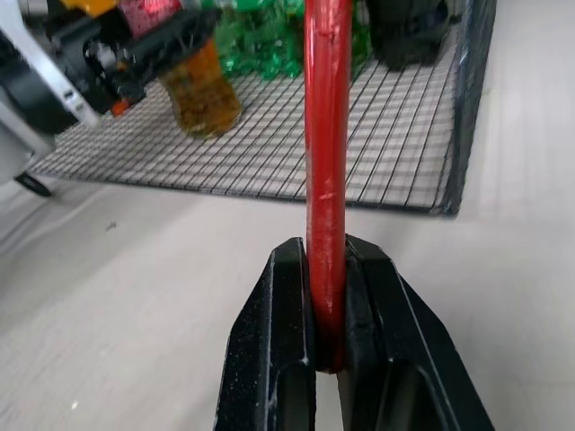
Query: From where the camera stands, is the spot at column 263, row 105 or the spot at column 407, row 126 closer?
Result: spot at column 407, row 126
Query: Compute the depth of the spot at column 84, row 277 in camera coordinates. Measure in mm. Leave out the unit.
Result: 223
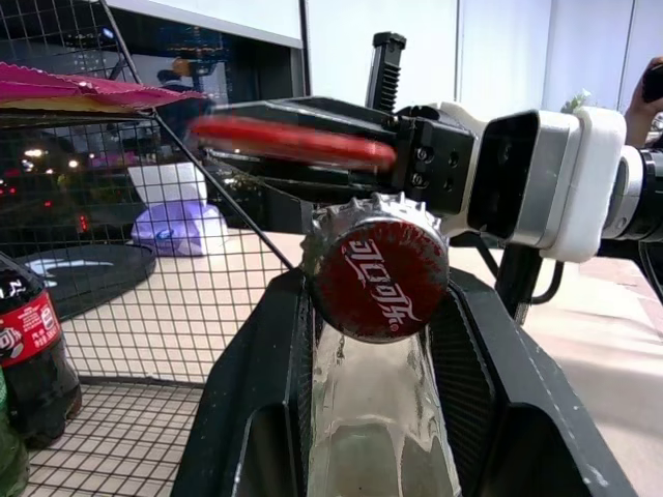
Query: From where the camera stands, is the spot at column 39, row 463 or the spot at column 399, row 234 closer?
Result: spot at column 399, row 234
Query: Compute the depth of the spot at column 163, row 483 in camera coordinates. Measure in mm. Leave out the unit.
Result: 235
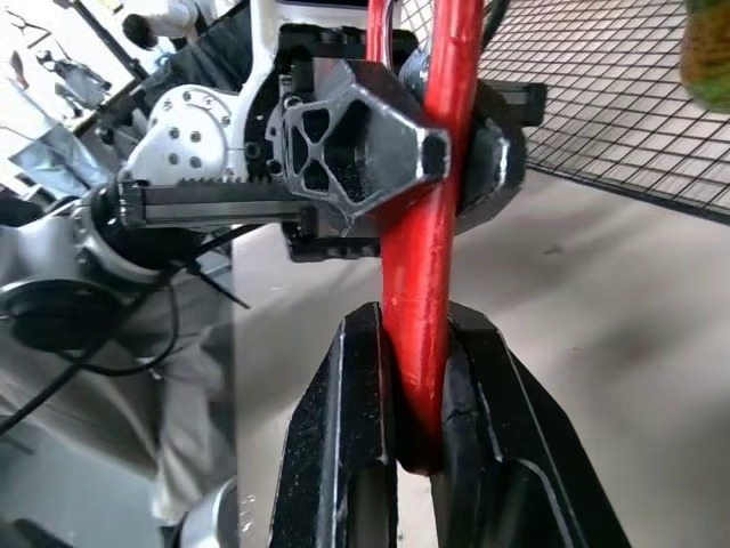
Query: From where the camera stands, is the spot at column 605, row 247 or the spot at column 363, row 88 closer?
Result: spot at column 363, row 88
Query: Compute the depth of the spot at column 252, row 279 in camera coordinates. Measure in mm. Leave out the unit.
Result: 345
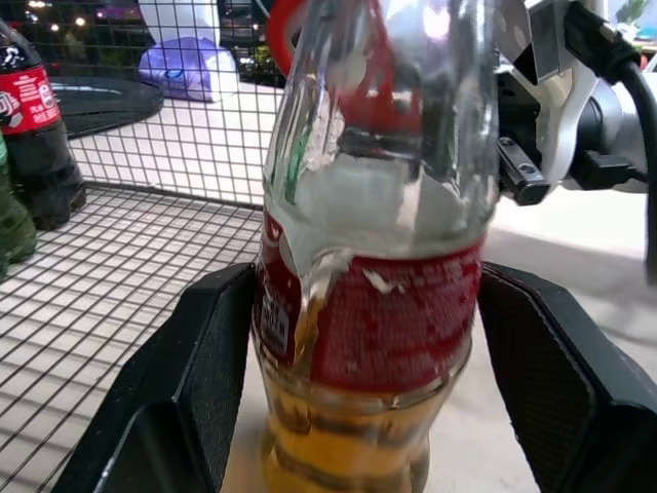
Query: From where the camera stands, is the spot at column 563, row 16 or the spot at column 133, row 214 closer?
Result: spot at column 563, row 16
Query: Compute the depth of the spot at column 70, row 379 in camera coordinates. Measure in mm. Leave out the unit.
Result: 170
